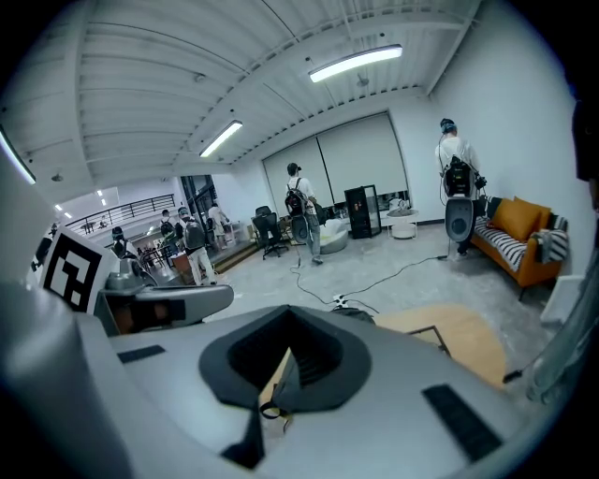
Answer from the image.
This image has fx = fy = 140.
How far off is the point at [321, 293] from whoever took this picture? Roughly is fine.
58 inches
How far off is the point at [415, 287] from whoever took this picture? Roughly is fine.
42 inches
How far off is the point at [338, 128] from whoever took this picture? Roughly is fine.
97 inches
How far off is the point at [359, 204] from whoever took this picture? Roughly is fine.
98 inches
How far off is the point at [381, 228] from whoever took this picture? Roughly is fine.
104 inches
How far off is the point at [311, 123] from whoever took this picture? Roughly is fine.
98 inches
